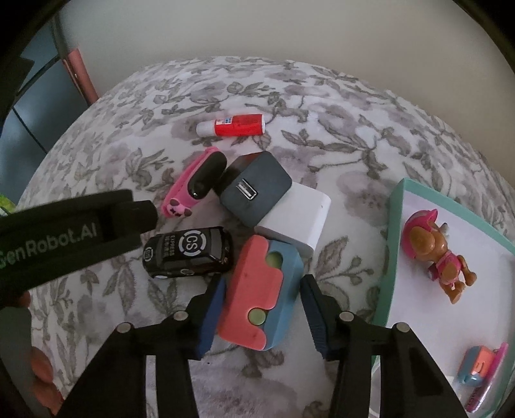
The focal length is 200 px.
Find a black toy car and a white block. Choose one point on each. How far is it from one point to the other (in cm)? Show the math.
Black toy car: at (199, 251), depth ≈ 11.7 cm
White block: at (295, 221), depth ≈ 12.2 cm
Difference in the image plane ≈ 6.3 cm
Depth difference = 12.2 - 11.7 = 0.5 cm
Straight-line distance = sqrt(difference in the image plane^2 + depth difference^2) = sqrt(6.3^2 + 0.5^2) = 6.3 cm
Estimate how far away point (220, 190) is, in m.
0.115
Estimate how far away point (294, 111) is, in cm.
20.8
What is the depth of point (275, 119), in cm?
20.4
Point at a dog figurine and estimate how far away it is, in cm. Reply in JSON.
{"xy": [422, 240], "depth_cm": 10.0}
